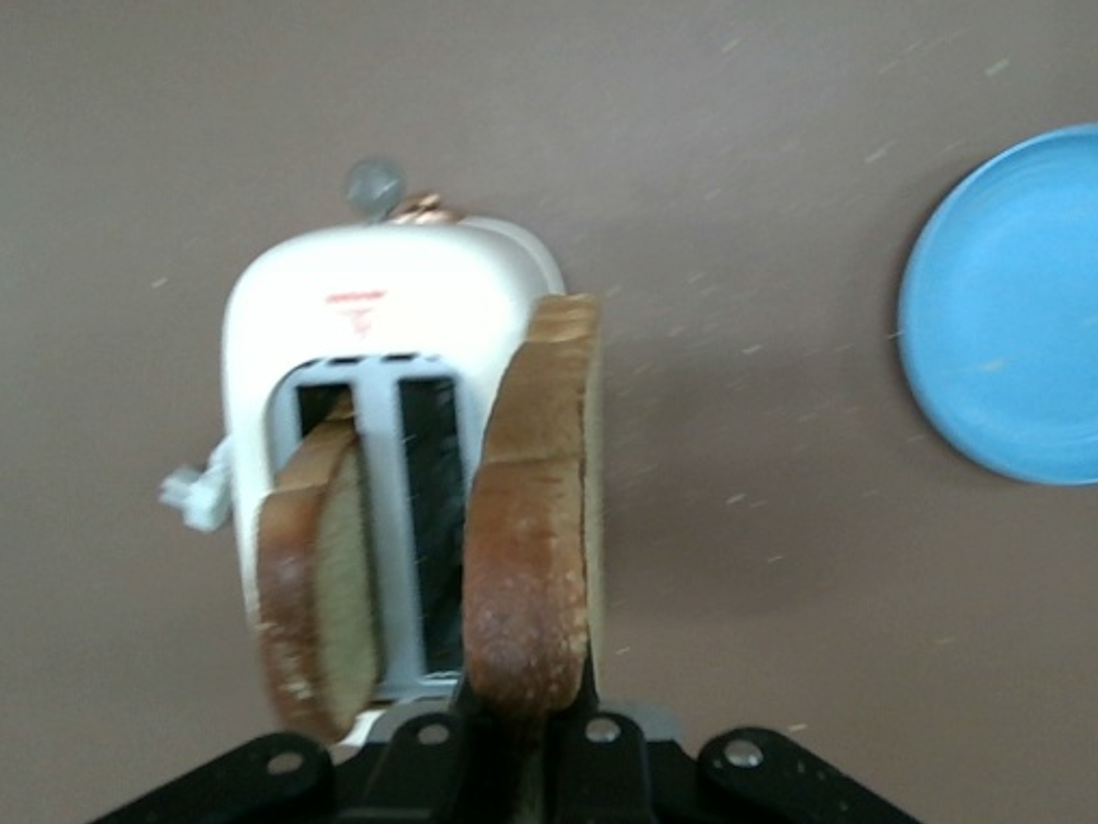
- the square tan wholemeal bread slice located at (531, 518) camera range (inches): 5.1
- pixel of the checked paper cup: not in view
